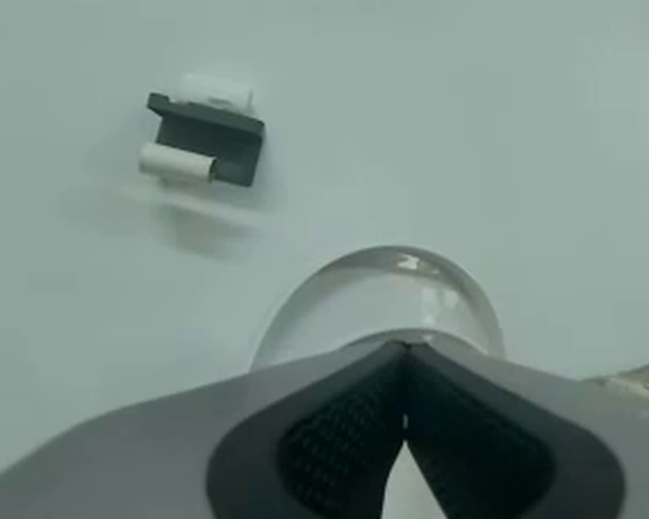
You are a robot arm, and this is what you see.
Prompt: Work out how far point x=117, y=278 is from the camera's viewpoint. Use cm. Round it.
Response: Maybe 56 cm.

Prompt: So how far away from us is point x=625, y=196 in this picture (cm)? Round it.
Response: It's roughly 71 cm from the lens.

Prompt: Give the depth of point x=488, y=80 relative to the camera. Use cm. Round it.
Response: Somewhere near 59 cm.

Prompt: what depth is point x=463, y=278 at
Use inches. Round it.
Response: Approximately 17 in.

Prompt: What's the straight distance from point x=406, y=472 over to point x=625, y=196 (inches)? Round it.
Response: Best guess: 35 in.

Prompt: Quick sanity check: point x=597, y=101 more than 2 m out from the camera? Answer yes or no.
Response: no

